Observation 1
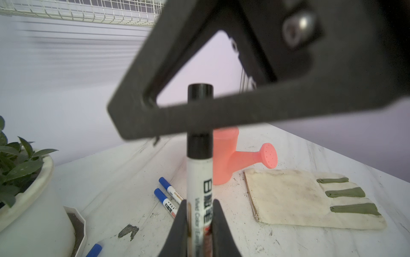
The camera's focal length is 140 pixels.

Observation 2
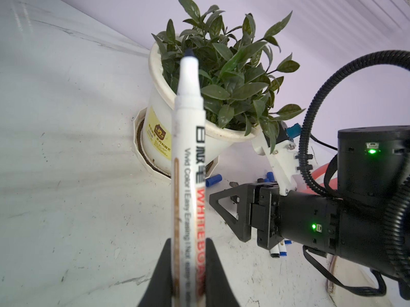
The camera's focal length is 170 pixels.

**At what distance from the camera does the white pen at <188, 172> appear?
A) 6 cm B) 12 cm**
A)

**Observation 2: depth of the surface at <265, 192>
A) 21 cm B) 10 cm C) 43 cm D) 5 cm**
A)

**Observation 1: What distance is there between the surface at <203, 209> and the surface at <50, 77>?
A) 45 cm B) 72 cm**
A)

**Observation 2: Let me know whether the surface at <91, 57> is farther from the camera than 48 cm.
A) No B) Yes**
A)

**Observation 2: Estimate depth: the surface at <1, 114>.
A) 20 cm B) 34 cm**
A)

